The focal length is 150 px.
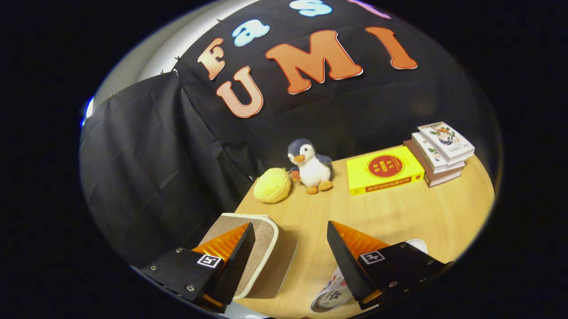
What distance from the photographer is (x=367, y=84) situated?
464mm

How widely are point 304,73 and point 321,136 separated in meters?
0.371

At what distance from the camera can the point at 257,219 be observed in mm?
315

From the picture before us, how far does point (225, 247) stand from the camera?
90 millimetres

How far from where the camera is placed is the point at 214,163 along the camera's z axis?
98.1 cm

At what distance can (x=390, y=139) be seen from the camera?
22.43 inches

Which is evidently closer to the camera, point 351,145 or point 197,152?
point 351,145

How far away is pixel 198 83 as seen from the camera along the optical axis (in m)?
0.743

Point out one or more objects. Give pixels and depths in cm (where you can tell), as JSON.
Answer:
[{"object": "yellow squishy ball", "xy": [272, 185], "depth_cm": 55.5}, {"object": "white shoe", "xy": [330, 294]}, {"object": "toy penguin", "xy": [310, 166], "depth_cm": 52.9}, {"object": "tabletop", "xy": [399, 212], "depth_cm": 30.0}, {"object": "yellow book", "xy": [384, 169], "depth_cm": 42.7}, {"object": "storage box", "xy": [266, 248]}]

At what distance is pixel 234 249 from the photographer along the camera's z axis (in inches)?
3.52

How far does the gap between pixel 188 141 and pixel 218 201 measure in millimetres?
574

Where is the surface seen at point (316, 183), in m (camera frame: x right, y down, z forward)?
(0.104, 0.077, 0.538)

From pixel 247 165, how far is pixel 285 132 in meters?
0.478

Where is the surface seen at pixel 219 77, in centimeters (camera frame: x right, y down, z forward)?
(-43.1, -62.4, 67.0)

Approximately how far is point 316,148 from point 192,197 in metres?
0.894

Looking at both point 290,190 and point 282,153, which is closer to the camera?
point 290,190

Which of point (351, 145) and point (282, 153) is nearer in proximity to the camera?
point (351, 145)

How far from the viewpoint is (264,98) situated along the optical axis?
0.688m
